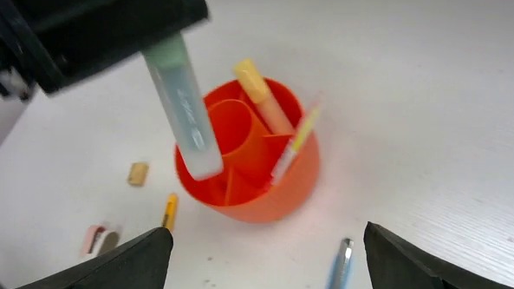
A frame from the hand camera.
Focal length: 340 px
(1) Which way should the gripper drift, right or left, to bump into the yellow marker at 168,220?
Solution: left
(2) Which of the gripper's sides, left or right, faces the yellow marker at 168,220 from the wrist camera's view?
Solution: left
